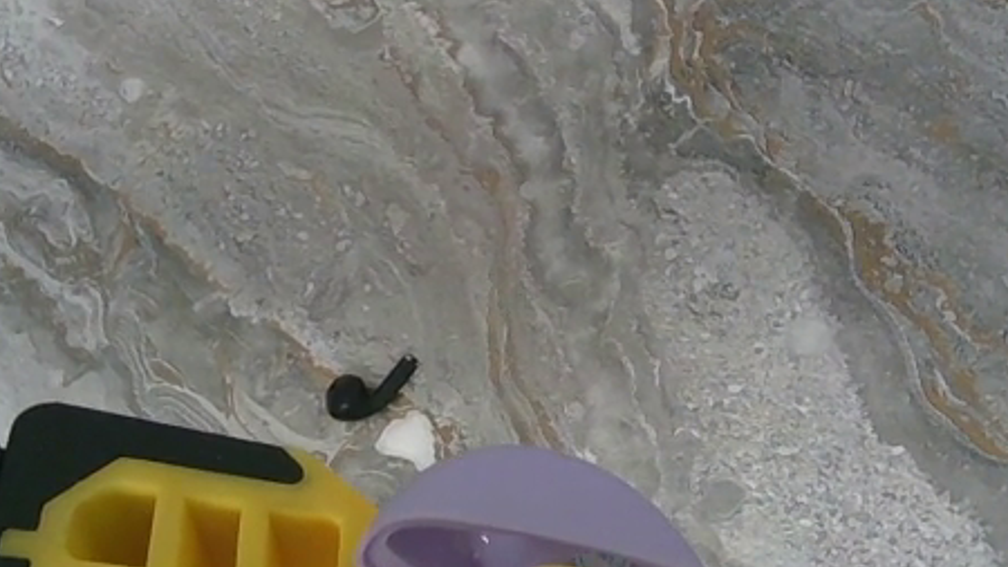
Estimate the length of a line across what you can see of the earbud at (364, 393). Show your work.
Physical span: about 2.6 cm
Edges: (328, 404), (405, 382)
Span in the image = sqrt((405 - 328)^2 + (404 - 382)^2) = 80 px
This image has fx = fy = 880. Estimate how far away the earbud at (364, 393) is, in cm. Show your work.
Depth = focal length * physical span / span in the image = 880 * 2.6 / 80 = 28.6 cm
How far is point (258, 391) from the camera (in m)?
0.30
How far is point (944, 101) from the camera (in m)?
0.27
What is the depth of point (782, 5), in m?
0.28
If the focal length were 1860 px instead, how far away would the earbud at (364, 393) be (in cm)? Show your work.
Depth = focal length * physical span / span in the image = 1860 * 2.6 / 80 = 60.5 cm
